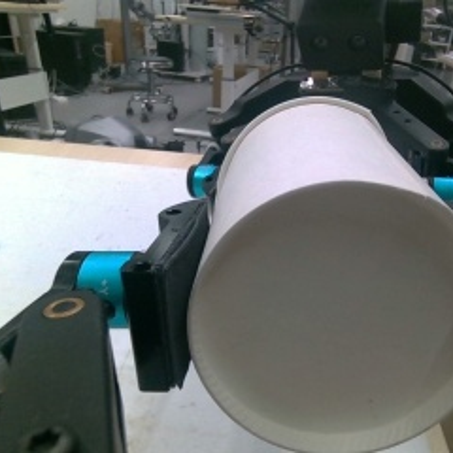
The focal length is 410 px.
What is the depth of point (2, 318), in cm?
25.4
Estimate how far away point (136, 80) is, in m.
4.234
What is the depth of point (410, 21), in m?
0.192
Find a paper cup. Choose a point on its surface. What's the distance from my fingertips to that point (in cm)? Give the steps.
Where the fingertips would meet: at (321, 253), depth ≈ 11.4 cm
Paper cup: at (344, 304), depth ≈ 7.5 cm
Ahead = object depth − fingertip depth = 7.5 − 11.4 = -3.9 cm
Right of the fingertips ≈ 0.1 cm
Down from the fingertips ≈ 0.7 cm
Distance = √(ahead² + right² + down²) = √((-3.9)² + 0.1² + 0.7²) = 4.0 cm
